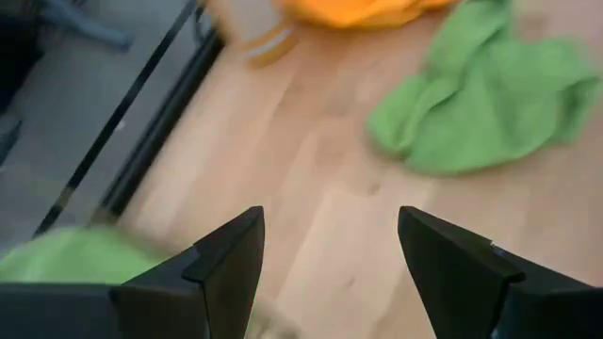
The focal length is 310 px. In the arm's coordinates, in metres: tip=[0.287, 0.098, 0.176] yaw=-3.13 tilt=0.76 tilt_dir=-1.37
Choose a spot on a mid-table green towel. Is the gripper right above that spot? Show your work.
Mid-table green towel: at (480, 104)
Where the gripper would land: (354, 270)
Offset right in the picture ≈ 0.123 m
Offset up in the picture ≈ 0.134 m
Picture right, in the arm's axes = (cos(yaw), sin(yaw)) = (cos(-3.13), sin(-3.13)) = (-1.000, -0.012)
Picture up, in the arm's axes = (-sin(yaw), cos(yaw)) = (0.012, -1.000)
Move = offset right × picture right + offset up × picture up = 0.123 × (-1.000, -0.012) + 0.134 × (0.012, -1.000) = (-0.121, -0.135) m
Goal = tip + move = (0.287, 0.098) + (-0.121, -0.135) = (0.166, -0.037) m
Length of the move = √((-0.121)² + (-0.135)²) = 0.181 m
Lined up (within 0.02 m)? 0.181 ≥ 0.02, so no
